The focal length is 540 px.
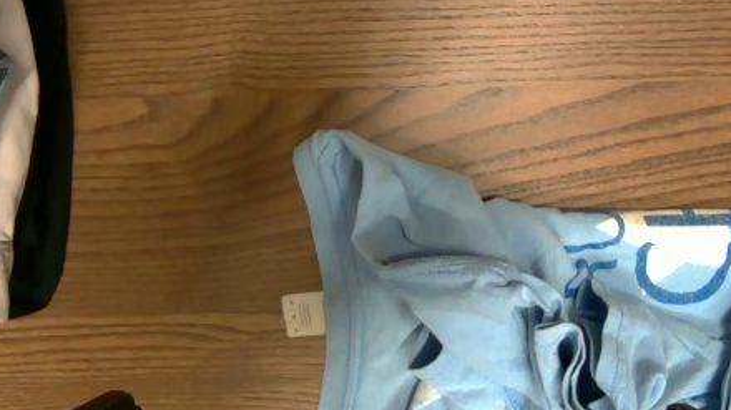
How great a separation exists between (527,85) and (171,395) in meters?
0.274

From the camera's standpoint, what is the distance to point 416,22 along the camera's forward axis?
0.279 meters

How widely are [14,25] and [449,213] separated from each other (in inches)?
8.23

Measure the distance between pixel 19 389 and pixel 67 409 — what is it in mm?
30

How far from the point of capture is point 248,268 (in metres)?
0.310

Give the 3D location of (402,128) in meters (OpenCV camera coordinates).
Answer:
(0.021, -0.040, 0.290)

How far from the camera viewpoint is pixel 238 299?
1.033 ft

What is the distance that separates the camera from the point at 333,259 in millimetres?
306

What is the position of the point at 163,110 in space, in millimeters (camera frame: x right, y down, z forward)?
(-106, -50, 295)

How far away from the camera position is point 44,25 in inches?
10.86

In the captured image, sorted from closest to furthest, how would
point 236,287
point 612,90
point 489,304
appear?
point 489,304, point 612,90, point 236,287

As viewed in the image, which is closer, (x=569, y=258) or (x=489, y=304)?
(x=489, y=304)

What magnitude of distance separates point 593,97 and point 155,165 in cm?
23.8

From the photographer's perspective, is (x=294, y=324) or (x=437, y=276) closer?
(x=437, y=276)

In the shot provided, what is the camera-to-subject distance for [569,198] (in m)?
0.296

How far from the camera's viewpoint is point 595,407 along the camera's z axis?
0.272m

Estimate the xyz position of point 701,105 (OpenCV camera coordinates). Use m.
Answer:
(0.180, -0.053, 0.278)

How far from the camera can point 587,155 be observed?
0.287 meters

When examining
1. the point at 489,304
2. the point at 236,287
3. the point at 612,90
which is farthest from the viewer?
the point at 236,287

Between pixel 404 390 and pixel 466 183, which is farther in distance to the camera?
pixel 404 390

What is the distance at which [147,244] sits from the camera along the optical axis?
1.020 ft

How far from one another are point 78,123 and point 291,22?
12.7 centimetres

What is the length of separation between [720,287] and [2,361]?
0.426 metres
